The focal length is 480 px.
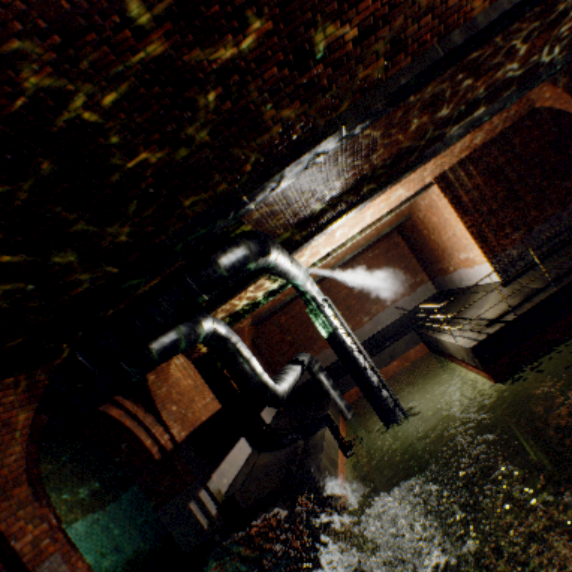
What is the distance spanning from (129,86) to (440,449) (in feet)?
67.3

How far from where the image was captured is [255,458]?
14004mm

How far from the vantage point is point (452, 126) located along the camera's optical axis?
9.69m

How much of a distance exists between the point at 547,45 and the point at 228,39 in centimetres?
800

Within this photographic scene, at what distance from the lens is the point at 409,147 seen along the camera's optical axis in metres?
9.42

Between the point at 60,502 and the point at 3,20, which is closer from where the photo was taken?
the point at 3,20

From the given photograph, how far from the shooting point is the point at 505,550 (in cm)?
1171

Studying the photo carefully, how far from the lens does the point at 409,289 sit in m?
24.4

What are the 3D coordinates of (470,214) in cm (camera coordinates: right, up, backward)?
(572, 211, -1454)

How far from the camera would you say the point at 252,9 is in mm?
3507

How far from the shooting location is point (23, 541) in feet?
18.2

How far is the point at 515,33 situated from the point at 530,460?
11.4m

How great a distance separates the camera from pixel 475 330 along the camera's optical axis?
13622 millimetres

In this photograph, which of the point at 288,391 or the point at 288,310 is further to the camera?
the point at 288,310

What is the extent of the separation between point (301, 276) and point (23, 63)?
11.1 m

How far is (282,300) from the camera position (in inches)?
795

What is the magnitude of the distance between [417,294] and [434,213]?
8.50 meters

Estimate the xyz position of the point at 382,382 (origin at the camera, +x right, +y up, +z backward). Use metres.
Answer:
(3.04, -3.04, -14.42)

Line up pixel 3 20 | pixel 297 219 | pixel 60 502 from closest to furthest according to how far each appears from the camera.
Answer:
pixel 3 20, pixel 297 219, pixel 60 502

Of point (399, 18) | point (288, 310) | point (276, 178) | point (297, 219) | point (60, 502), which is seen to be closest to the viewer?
point (399, 18)

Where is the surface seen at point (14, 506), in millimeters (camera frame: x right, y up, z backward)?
(-3194, -2647, -5722)

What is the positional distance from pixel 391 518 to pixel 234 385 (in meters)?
7.05
